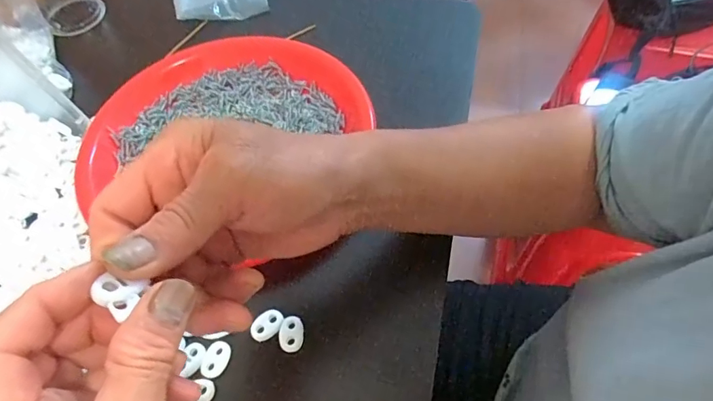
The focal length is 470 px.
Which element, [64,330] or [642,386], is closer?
[64,330]

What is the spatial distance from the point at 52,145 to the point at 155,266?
260 millimetres

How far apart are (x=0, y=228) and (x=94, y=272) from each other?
0.214 meters

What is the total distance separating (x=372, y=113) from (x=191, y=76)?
176 mm

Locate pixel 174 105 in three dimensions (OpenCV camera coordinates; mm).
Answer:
(-162, -85, 417)

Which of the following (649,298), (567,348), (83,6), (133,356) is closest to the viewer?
(133,356)

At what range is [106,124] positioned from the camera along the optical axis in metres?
0.387

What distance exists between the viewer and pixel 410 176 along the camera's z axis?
0.258m

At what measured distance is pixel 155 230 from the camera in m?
0.192

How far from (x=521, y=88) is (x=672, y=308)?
64.49 inches

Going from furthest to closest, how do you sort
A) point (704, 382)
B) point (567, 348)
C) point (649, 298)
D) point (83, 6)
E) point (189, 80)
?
point (83, 6)
point (189, 80)
point (567, 348)
point (649, 298)
point (704, 382)

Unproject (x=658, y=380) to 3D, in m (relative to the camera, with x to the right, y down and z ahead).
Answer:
(0.141, 0.084, 0.218)

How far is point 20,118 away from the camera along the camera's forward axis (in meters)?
0.374

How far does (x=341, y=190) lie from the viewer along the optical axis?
227 mm

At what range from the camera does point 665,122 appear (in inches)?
10.47

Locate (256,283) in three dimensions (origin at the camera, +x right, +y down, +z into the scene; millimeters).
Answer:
(-49, 40, 226)

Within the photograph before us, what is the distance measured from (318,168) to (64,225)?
0.775 feet

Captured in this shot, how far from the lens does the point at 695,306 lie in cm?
22.2

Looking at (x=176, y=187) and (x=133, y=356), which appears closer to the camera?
(x=133, y=356)

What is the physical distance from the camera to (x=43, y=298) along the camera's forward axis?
0.164 meters

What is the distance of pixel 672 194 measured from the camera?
0.834 feet

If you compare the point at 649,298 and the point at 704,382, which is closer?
the point at 704,382

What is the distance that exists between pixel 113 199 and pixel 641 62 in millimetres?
906
